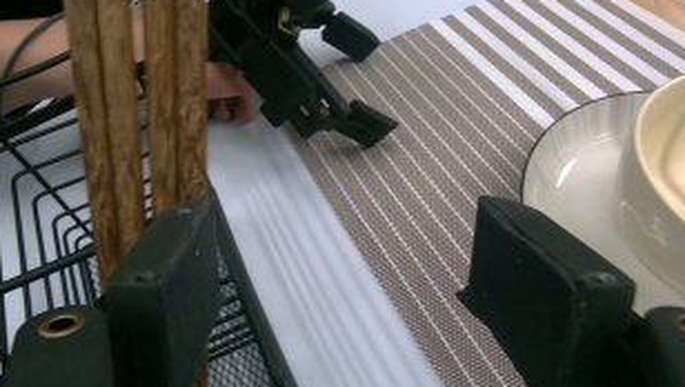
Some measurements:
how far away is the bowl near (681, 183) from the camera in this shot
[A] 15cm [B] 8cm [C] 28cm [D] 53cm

C

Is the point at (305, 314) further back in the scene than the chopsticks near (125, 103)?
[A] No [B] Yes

B

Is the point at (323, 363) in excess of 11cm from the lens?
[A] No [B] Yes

B

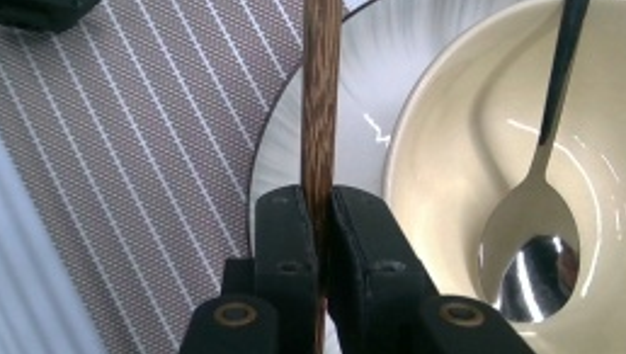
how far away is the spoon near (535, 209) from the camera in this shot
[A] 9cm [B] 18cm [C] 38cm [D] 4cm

B

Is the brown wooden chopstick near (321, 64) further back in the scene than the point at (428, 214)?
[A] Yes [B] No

B

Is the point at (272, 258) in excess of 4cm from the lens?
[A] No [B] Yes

B

